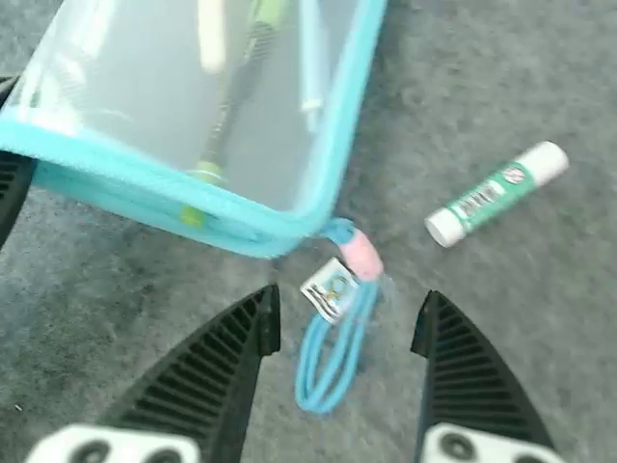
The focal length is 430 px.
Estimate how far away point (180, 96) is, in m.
0.187
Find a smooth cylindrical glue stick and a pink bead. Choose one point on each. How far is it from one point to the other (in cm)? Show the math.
Smooth cylindrical glue stick: pixel (545, 161), depth ≈ 24.4 cm
Pink bead: pixel (361, 256), depth ≈ 21.5 cm
Offset in the image plane ≈ 11.8 cm
Depth offset = 24.4 - 21.5 = 2.9 cm
Distance = sqrt(offset in the image plane^2 + depth offset^2) = sqrt(11.8^2 + 2.9^2) = 12.2 cm
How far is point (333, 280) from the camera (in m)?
0.254
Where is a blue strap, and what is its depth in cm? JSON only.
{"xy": [320, 395], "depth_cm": 25.7}
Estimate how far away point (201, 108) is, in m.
0.191
